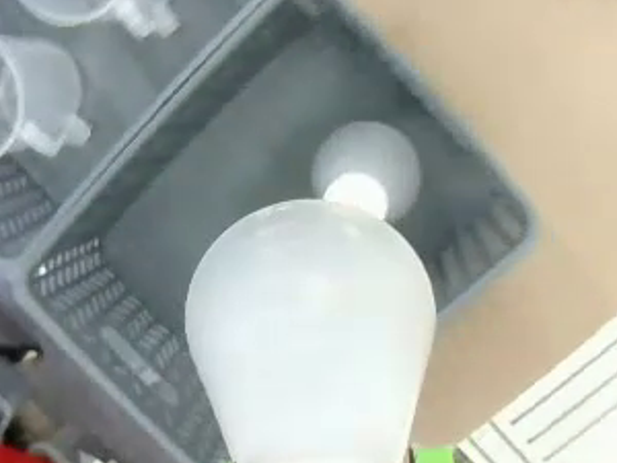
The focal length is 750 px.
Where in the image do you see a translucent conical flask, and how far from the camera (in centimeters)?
(309,336), 17.6 centimeters

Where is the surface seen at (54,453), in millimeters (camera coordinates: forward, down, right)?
(1607, 511, -588)

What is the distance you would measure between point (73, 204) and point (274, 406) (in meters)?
0.376

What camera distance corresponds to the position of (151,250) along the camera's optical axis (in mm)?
625

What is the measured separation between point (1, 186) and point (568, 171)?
459 millimetres

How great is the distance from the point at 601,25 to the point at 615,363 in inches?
14.33

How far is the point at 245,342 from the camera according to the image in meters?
0.182

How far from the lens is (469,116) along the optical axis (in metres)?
0.571

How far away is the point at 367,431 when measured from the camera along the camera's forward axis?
0.142 meters

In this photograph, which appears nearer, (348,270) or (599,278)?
(348,270)

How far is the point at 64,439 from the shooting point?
1.667 m

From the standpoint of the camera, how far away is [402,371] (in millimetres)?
173

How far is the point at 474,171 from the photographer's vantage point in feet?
1.880

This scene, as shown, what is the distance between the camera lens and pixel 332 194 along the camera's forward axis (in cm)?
45.5

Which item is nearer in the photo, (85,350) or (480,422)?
(85,350)

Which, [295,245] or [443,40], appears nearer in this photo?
[295,245]

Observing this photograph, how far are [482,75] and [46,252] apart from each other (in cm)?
35.3

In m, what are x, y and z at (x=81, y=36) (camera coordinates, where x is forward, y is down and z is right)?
(0.594, -0.167, -0.188)
